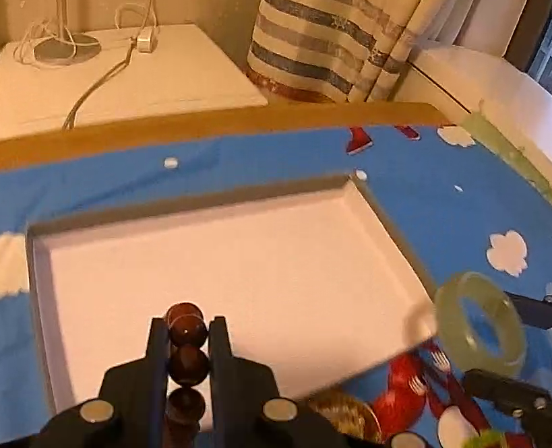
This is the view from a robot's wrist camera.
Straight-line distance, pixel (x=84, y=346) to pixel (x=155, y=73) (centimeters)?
67.4 cm
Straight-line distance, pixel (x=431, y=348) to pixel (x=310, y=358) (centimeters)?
11.3 cm
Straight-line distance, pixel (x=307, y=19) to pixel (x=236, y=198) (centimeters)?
59.8 cm
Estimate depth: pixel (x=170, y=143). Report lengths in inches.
15.5 in
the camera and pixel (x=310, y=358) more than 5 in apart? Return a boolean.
True
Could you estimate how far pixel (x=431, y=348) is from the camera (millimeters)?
321 mm
